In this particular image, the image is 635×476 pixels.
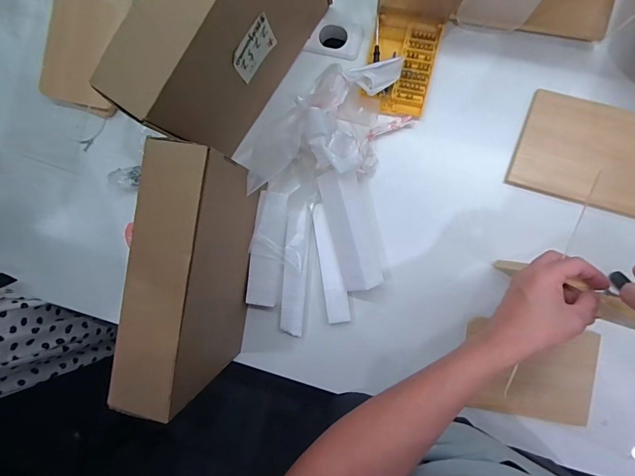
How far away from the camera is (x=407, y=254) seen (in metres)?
0.674

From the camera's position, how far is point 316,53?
66.2cm

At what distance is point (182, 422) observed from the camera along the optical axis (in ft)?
4.466

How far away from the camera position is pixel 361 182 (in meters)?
0.649

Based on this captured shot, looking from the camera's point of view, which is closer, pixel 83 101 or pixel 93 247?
pixel 83 101

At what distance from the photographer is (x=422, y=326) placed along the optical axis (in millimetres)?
675

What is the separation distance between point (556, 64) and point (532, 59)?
37mm

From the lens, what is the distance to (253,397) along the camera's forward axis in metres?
1.623

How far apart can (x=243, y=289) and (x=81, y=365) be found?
0.620 m

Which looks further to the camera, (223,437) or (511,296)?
(223,437)

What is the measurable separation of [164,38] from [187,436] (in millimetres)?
1429

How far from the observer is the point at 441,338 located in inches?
26.33

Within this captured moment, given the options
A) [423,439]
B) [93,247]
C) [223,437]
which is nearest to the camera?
[423,439]

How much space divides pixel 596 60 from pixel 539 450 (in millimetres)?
640

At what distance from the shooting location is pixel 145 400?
0.424 meters

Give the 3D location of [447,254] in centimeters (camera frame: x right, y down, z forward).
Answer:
(22.9, 3.0, 66.5)

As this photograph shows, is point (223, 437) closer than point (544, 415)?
No

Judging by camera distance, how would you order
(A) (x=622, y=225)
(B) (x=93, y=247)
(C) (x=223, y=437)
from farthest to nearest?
(C) (x=223, y=437) → (B) (x=93, y=247) → (A) (x=622, y=225)

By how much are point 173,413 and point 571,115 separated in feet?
2.412

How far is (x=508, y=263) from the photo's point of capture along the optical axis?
0.626 meters

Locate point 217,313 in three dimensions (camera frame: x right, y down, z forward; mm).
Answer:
(-147, 110, 535)

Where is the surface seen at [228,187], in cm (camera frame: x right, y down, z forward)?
(-11.9, -6.7, 49.5)

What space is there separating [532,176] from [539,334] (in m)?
0.335
